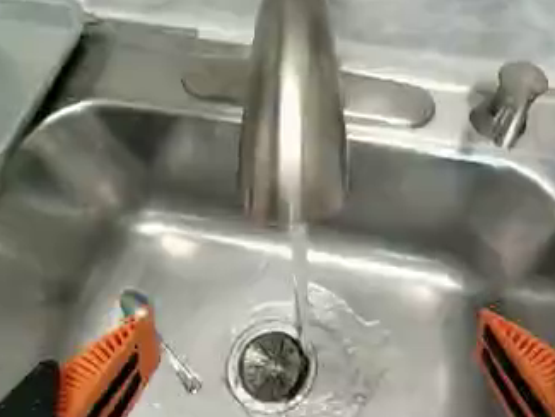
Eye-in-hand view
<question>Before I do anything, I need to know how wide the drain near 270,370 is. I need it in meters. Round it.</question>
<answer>0.10 m</answer>
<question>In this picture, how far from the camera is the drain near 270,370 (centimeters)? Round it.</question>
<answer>52 cm</answer>
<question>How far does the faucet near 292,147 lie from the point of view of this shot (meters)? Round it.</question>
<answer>0.17 m</answer>
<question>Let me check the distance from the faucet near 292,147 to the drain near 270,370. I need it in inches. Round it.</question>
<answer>16 in</answer>
